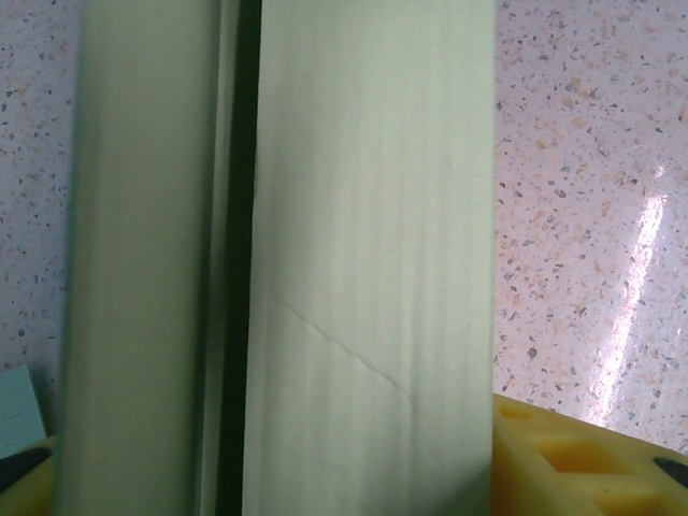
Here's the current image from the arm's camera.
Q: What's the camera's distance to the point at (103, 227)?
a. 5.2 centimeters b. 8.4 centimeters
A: a
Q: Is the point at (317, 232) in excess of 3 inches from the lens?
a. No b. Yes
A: a
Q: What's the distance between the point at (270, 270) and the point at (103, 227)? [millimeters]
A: 22 millimeters
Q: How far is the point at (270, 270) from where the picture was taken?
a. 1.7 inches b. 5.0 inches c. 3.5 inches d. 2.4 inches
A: d
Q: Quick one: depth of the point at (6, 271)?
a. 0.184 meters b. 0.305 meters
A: a
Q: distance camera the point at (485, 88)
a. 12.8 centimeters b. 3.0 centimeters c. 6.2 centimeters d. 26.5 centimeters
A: c
